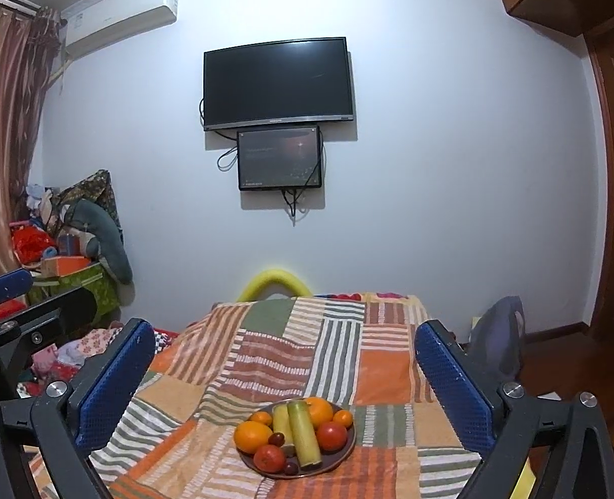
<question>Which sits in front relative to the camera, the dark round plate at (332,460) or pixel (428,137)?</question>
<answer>the dark round plate at (332,460)</answer>
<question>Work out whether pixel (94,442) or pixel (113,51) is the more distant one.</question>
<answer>pixel (113,51)</answer>
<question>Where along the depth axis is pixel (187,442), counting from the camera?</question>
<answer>about 0.43 metres</answer>
